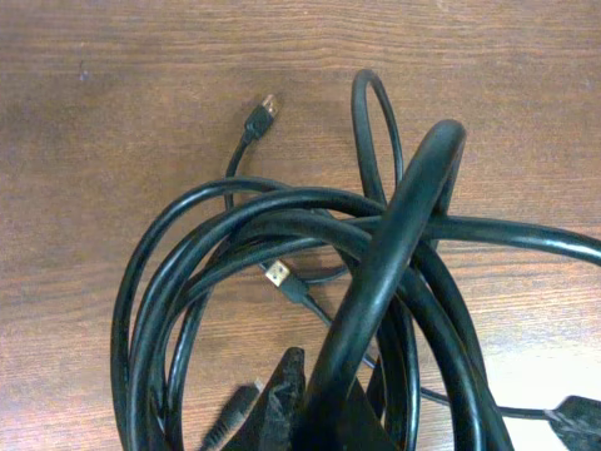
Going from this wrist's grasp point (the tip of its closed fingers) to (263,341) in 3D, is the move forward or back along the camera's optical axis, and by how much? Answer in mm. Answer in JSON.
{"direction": "forward", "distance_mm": 180}

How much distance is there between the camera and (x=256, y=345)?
27.4 cm

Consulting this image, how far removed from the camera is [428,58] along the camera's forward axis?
12.63 inches

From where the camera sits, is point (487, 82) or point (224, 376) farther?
point (487, 82)

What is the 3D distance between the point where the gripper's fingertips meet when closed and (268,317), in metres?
0.19

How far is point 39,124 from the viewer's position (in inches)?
11.27

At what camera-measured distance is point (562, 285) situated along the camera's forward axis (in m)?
0.30

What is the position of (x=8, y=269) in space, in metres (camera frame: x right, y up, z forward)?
(-0.187, -0.029, 0.269)

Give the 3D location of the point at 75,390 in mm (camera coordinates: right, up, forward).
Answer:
(-141, -103, 261)

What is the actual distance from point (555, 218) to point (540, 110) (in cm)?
9.0

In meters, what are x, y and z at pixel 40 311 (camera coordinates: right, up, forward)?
(-0.166, -0.055, 0.267)

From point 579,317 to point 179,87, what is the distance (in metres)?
0.34

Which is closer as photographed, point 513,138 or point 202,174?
point 202,174

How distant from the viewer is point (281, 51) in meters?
0.31

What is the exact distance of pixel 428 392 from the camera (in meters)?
0.28

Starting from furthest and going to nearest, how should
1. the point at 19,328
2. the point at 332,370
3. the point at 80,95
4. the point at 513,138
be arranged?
1. the point at 513,138
2. the point at 80,95
3. the point at 19,328
4. the point at 332,370

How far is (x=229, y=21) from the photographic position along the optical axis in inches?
12.24

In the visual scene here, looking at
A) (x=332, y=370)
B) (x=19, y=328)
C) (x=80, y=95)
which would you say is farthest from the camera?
(x=80, y=95)

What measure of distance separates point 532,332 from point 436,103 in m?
0.19

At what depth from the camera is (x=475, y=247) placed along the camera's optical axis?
298 millimetres

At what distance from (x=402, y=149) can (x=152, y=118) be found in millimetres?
184

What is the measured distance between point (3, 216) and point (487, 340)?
342mm

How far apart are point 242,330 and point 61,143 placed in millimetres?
177

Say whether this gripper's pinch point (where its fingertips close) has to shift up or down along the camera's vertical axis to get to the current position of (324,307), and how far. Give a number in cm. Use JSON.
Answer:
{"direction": "down", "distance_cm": 2.3}

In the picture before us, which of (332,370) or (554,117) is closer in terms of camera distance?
(332,370)

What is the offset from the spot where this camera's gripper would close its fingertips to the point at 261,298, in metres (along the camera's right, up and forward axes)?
(-0.031, -0.016, 0.184)

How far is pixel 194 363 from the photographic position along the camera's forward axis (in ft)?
0.88
